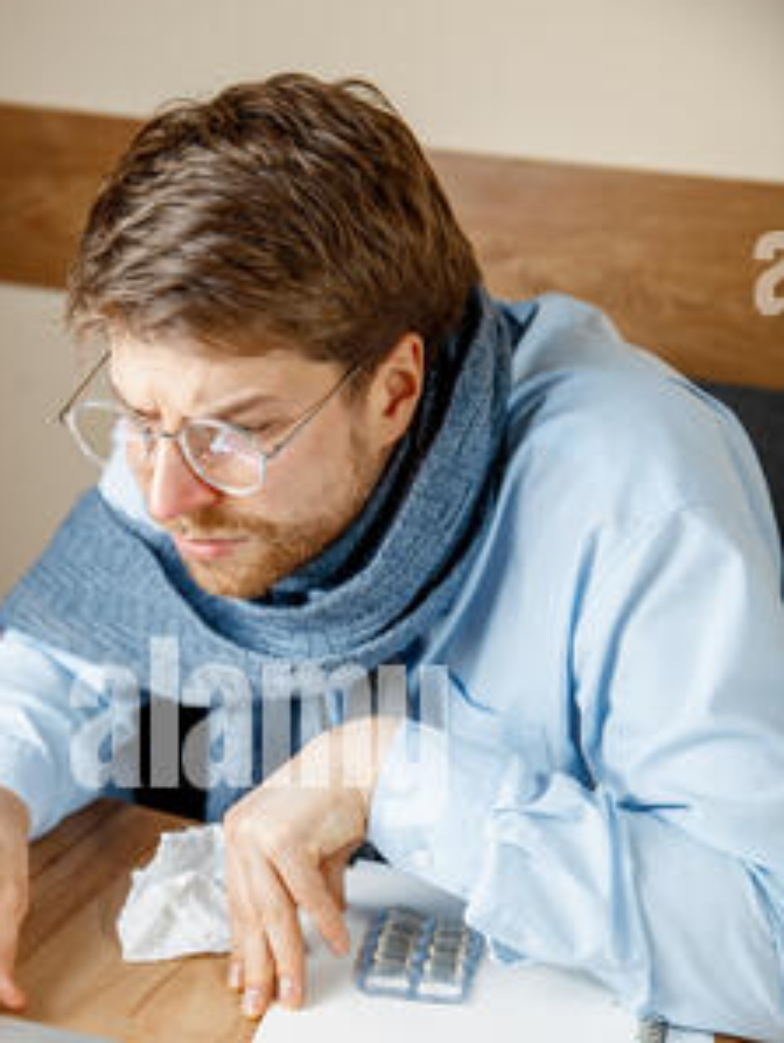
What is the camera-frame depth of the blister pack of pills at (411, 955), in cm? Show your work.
Edges: (357, 956), (483, 955)
Real size parallel to the image plane ≈ 8.7 cm
Size in pixels = √((483 - 357)² + (956 - 955)²) = 126 px
Focal length ≈ 1760 px
Distance from the camera = focal length × real size / size in pixels = 1760 × 8.7 / 126 = 121.5 cm
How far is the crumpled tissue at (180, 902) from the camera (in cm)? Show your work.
Edges: (172, 830), (172, 961)
Real size parallel to the image plane ≈ 9.3 cm
Size in pixels = 961 - 830 = 131 px
Distance from the camera = focal length × real size / size in pixels = 1760 × 9.3 / 131 = 124.9 cm
